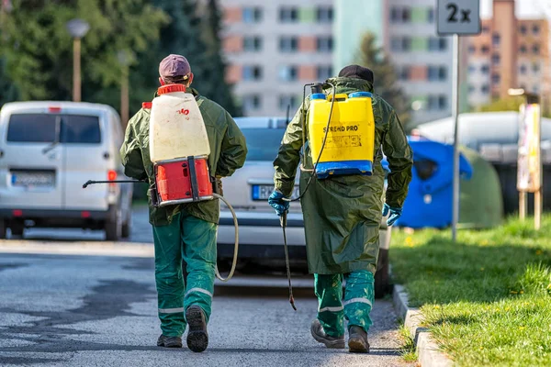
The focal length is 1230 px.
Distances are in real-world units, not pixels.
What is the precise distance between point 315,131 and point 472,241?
26.8ft

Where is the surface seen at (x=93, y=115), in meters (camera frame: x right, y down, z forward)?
(-2.65, -1.00, 17.95)

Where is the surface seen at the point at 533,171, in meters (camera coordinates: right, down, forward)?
(3.48, -0.17, 16.67)

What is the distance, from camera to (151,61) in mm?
50906

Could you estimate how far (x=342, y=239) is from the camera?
24.6 ft

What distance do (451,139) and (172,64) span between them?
993 inches

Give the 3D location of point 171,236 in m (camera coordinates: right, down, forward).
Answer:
(-0.65, 0.33, 7.63)

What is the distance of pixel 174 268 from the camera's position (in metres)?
7.64

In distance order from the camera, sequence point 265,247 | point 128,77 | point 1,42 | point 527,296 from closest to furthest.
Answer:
point 527,296, point 265,247, point 1,42, point 128,77

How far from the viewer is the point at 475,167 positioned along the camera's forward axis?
65.2 feet

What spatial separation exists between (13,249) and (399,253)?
5.53m

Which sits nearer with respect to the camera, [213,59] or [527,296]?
[527,296]

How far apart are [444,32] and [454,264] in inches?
141

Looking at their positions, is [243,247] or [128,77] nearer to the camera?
[243,247]

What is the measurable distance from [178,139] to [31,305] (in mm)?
2940

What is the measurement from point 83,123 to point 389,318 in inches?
367

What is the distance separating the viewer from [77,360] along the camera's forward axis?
22.8 feet

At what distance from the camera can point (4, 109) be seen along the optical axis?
18.1 metres

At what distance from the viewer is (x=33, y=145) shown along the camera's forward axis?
17703 mm

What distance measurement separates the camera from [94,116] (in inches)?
707

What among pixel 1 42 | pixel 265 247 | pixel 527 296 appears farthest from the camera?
pixel 1 42

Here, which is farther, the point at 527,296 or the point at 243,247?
the point at 243,247

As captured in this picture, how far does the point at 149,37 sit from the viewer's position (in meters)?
42.5
